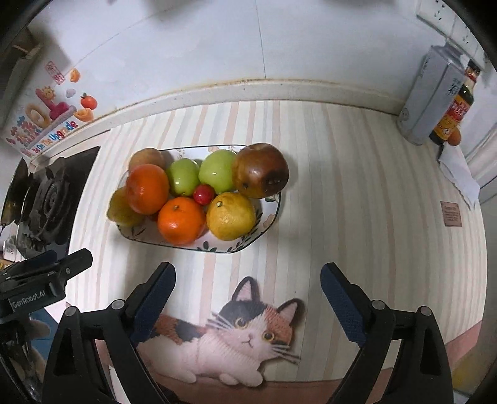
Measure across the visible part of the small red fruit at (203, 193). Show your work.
Real span ≈ 2.7 cm
Endpoints: (196, 202), (210, 186)
Span in the image = √((210 - 196)² + (202 - 186)²) = 21 px
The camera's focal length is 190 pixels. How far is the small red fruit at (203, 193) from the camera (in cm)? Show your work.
Distance = focal length · real span / span in the image = 190 · 2.7 / 21 = 24.4 cm
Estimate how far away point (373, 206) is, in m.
0.243
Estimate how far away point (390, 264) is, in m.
0.211
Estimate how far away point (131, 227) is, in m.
0.270
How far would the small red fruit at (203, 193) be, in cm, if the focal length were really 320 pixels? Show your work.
Distance = focal length · real span / span in the image = 320 · 2.7 / 21 = 41.1 cm
